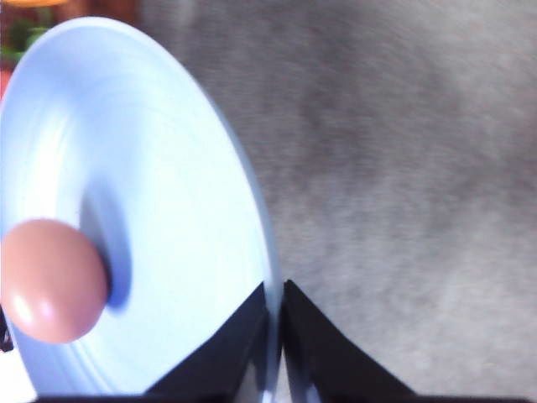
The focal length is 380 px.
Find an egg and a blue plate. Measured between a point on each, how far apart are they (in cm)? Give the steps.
Egg: at (54, 280), depth: about 16.5 cm
Blue plate: at (120, 150), depth: about 16.9 cm
Difference in the image plane: about 6.3 cm
Depth difference = 16.9 - 16.5 = 0.4 cm
Distance = sqrt(difference in the image plane^2 + depth difference^2) = sqrt(6.3^2 + 0.4^2) = 6.3 cm
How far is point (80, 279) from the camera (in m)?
0.172
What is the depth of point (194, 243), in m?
0.151
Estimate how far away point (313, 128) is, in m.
0.201
